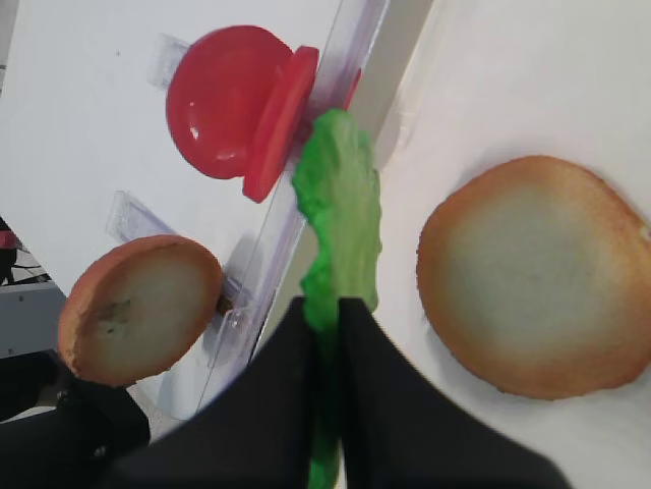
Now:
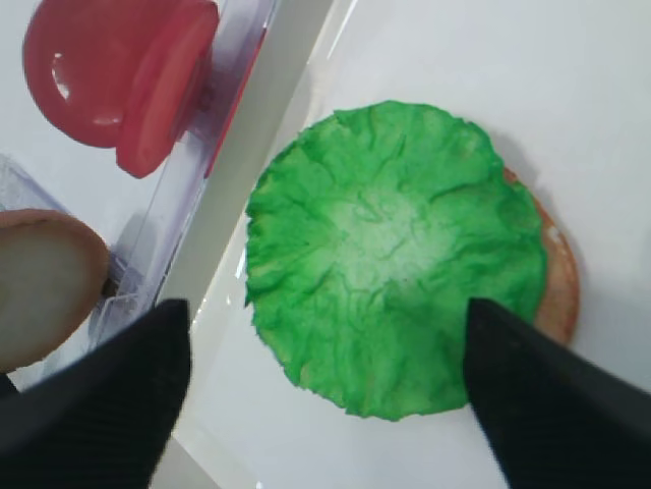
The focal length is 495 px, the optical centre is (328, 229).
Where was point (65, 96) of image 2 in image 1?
[196, 137]
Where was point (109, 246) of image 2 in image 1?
[222, 266]
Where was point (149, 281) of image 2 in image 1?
[257, 296]
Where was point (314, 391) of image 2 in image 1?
hidden
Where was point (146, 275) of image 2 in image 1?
[255, 291]
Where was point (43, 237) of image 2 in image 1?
[173, 259]
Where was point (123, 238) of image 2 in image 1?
[233, 259]
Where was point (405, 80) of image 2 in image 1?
[490, 102]
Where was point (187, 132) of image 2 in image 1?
[289, 162]
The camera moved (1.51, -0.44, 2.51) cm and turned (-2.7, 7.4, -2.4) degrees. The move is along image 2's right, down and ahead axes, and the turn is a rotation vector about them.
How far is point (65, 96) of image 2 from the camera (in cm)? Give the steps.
In image 1: (196, 137)
Lens distortion: small
With the camera's turn undone = (196, 137) rotated by (2.7, -7.4, 2.4) degrees = (128, 101)
Shift in x = 128 - 65 = 63 px
Pixels from centre = 128 - 328 = -200 px
Depth = (focal length * move right - pixels from centre * move ahead) / shift = (495 * 1.51 - (-200) * 2.51) / 63 = (747.45 - (-502)) / 63 = 1249.45 / 63 = 19.8 cm
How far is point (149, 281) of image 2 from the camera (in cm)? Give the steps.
In image 1: (257, 296)
Lens distortion: small
With the camera's turn undone = (257, 296) rotated by (2.7, -7.4, 2.4) degrees = (188, 269)
Shift in x = 188 - 149 = 39 px
Pixels from centre = 188 - 328 = -140 px
Depth = (focal length * move right - pixels from centre * move ahead) / shift = (495 * 1.51 - (-140) * 2.51) / 39 = (747.45 - (-351.4)) / 39 = 1098.85 / 39 = 28.2 cm
